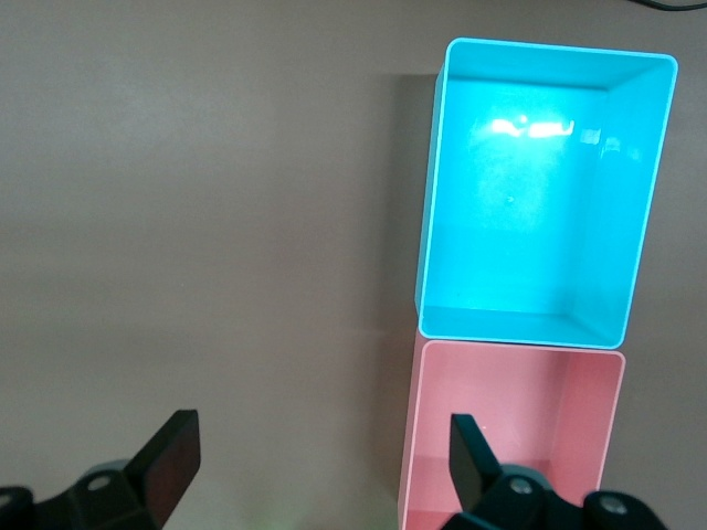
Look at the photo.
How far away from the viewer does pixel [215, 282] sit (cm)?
57.4 cm
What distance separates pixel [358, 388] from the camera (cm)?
60.4 cm
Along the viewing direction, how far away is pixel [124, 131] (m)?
0.537 m
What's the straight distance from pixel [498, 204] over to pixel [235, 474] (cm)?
53.7 cm
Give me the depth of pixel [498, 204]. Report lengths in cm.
56.1 cm
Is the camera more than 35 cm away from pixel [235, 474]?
yes
